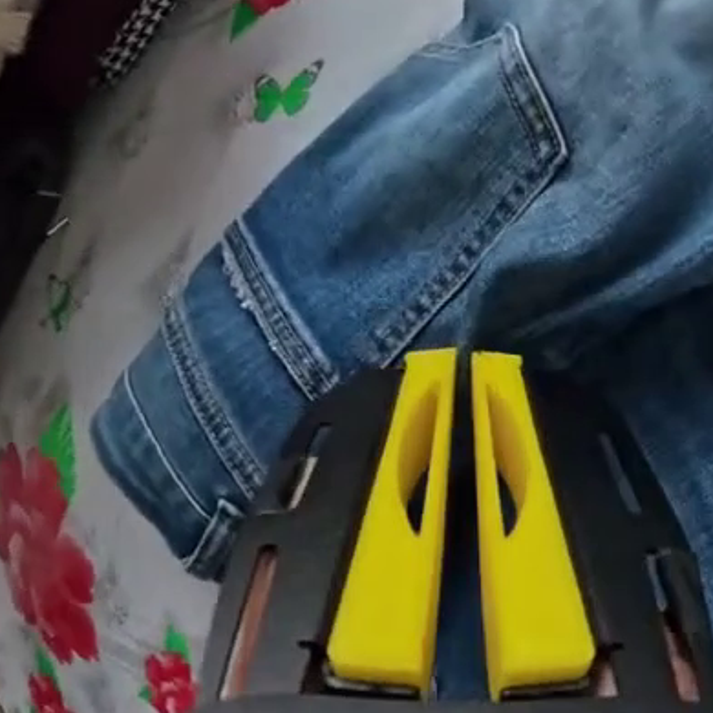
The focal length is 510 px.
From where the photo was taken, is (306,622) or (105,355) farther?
(105,355)

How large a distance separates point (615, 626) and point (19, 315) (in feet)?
1.569

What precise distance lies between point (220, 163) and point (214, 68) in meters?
0.073

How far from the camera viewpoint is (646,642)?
56 millimetres

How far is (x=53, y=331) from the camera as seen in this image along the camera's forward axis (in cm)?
36.6

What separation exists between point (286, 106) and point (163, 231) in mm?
105

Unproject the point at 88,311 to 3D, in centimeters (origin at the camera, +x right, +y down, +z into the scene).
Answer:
(-18.8, -3.0, 34.2)

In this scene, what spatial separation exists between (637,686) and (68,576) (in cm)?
42.2

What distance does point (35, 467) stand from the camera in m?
0.377

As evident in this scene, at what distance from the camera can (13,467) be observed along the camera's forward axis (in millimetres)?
400

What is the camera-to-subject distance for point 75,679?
0.366 m

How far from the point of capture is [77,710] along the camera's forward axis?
0.372 metres

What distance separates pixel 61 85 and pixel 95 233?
0.110m

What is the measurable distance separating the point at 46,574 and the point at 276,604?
0.421m

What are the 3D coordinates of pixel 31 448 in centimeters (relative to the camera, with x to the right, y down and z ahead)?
(-26.7, 7.2, 38.0)

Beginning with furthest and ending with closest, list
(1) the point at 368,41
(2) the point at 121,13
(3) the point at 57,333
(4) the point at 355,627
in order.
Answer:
1. (3) the point at 57,333
2. (2) the point at 121,13
3. (1) the point at 368,41
4. (4) the point at 355,627

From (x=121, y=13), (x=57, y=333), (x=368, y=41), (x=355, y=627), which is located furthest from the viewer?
(x=57, y=333)

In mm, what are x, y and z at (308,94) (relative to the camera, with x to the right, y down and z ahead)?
(-30, -138, 257)

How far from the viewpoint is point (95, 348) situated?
13.18 inches

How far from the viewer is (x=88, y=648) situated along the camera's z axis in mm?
349

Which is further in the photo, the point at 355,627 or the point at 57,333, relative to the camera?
the point at 57,333

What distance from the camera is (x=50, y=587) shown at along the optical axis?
0.375 metres
